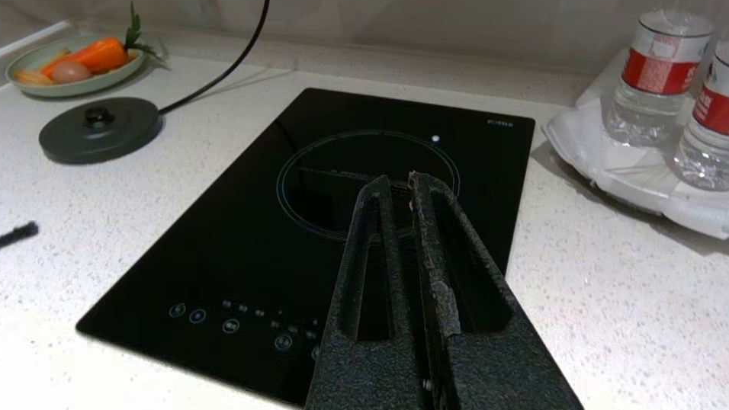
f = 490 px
Query: Give me the depth of point (723,191).
(A) 17.4 in
(B) 29.3 in
Result: (A) 17.4 in
Query: Depth estimate for point (73,260), please.
(A) 73.4 in
(B) 17.6 in
(C) 36.0 in
(D) 8.6 in
Result: (B) 17.6 in
Query: What's the distance between point (205,116) and point (17,61)?
(A) 23.1 in
(B) 14.2 in
(C) 8.8 in
(D) 5.4 in
Result: (B) 14.2 in
Query: At what distance from the camera does point (664,88) appear?
(A) 18.1 in
(B) 36.1 in
Result: (A) 18.1 in
Query: Note to self: check how much farther point (17,61) is from the camera than point (454,134).
(A) 7.0 in
(B) 13.4 in
Result: (A) 7.0 in
Query: Given point (205,116) and point (702,153), return the one farther from the camera.
(A) point (702,153)
(B) point (205,116)
Result: (B) point (205,116)
Query: Please determine how far apart point (73,260) and point (664,88) are.
(A) 22.6 in
(B) 10.8 in
Result: (A) 22.6 in
